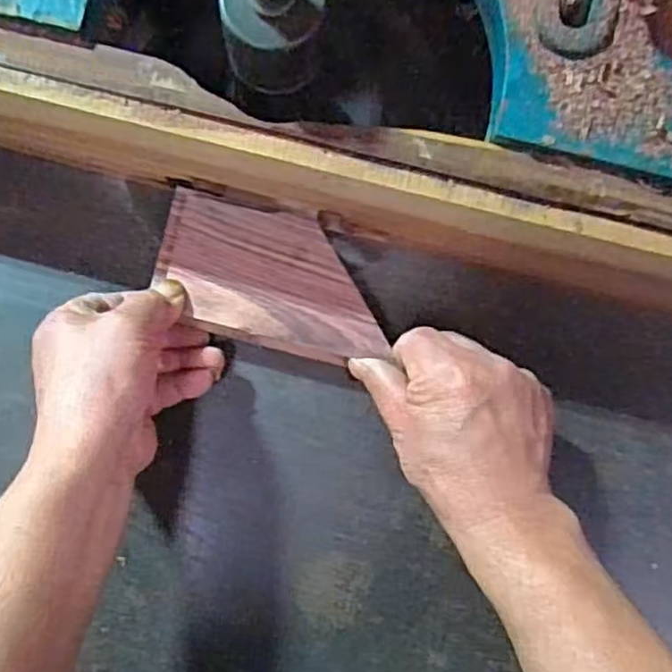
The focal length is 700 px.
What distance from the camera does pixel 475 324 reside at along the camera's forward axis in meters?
0.445

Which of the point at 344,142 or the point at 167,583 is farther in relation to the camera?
the point at 167,583

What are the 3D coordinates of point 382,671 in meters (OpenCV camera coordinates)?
(0.029, 0.208, 0.419)

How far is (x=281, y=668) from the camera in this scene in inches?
16.40

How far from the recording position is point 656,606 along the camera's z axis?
42.8cm

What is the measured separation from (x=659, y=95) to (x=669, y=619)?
0.299m

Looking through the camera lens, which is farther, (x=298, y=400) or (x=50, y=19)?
(x=298, y=400)

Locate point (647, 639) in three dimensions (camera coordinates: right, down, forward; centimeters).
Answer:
(13.8, 13.6, 31.1)

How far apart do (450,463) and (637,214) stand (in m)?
0.148

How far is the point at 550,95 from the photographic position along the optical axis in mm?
347

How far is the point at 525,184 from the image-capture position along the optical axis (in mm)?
346

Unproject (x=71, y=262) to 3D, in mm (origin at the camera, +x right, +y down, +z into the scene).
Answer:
(-172, -46, 452)

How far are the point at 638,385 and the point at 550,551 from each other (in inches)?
6.02

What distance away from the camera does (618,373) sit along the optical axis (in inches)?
17.38

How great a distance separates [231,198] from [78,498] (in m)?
0.202

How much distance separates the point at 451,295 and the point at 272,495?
0.167 metres

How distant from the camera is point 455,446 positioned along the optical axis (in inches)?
13.93

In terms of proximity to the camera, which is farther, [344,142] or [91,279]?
[91,279]

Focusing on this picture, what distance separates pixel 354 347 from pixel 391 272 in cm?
5.7

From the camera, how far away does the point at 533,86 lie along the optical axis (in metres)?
0.346

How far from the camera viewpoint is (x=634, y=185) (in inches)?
13.76
